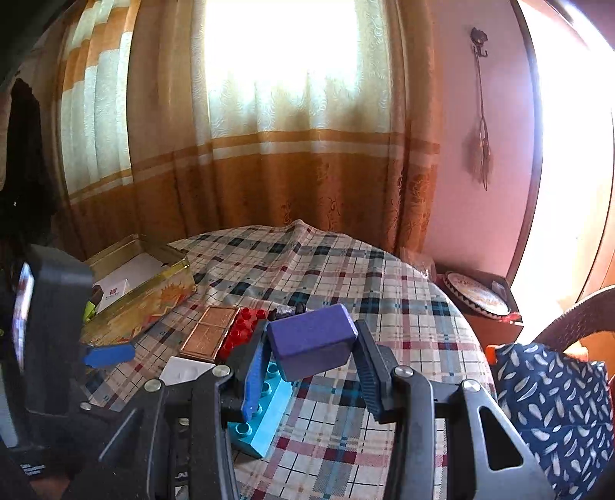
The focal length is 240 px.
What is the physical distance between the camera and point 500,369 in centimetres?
23.5

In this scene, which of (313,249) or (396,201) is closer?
(313,249)

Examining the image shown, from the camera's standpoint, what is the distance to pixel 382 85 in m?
0.433

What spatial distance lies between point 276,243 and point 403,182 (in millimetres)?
368

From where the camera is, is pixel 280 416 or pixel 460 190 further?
pixel 460 190

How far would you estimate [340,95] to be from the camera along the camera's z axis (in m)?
0.520

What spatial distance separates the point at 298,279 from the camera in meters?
0.308

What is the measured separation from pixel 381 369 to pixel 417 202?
550 millimetres

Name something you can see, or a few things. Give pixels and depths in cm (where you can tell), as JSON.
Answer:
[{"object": "teal brick", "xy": [265, 415], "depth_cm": 12.3}, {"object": "gold box", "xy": [154, 296], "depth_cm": 22.6}, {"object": "patterned cloth", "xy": [557, 415]}, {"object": "copper tin", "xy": [211, 333], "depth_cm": 20.6}, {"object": "purple block", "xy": [313, 340], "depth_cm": 9.7}]

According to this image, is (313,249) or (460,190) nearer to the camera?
(313,249)

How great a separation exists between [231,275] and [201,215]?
52.4 centimetres

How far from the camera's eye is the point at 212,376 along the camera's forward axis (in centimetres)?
7.0

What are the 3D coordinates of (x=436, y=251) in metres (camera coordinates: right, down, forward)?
(0.448, -0.049, 0.753)

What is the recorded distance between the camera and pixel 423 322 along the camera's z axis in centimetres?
21.5

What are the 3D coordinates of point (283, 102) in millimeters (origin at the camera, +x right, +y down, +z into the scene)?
(-75, -446, 534)

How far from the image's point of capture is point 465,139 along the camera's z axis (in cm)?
54.6

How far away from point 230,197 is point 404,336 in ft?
2.083

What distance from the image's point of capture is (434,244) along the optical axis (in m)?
0.742
